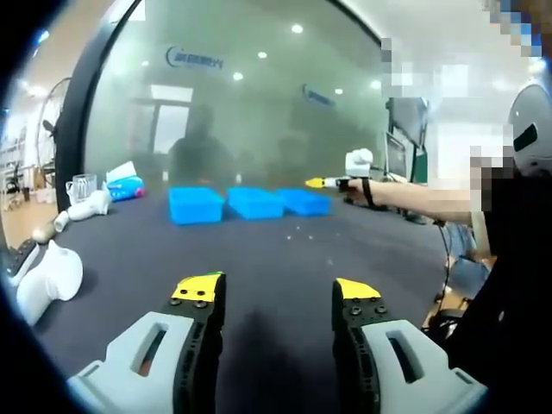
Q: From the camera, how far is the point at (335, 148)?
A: From the viewpoint of this photo, the point at (335, 148) is 0.981 m away.
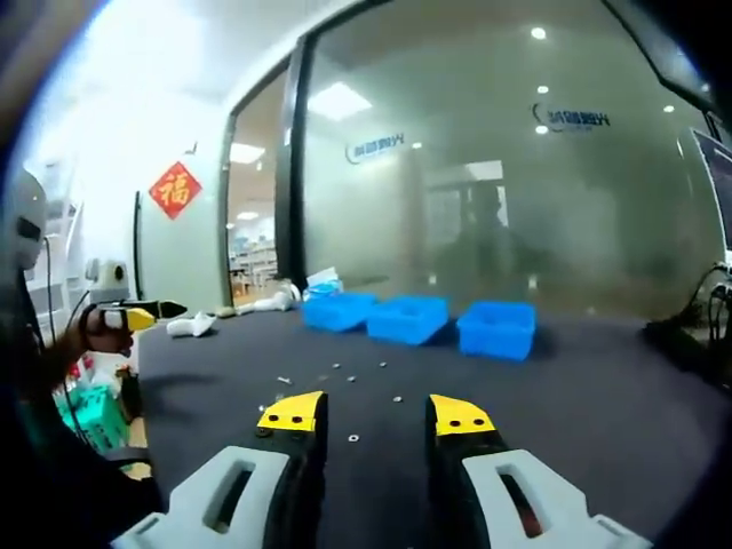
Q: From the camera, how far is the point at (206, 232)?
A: From the viewpoint of this photo, the point at (206, 232) is 1.428 m away.
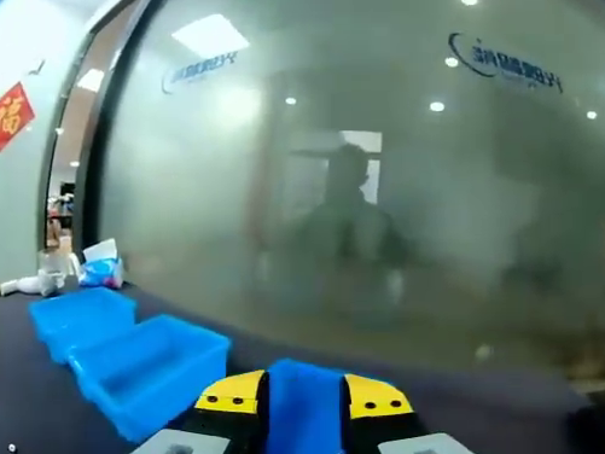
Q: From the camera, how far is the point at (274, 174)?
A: From the viewpoint of this photo, the point at (274, 174) is 0.411 m away.
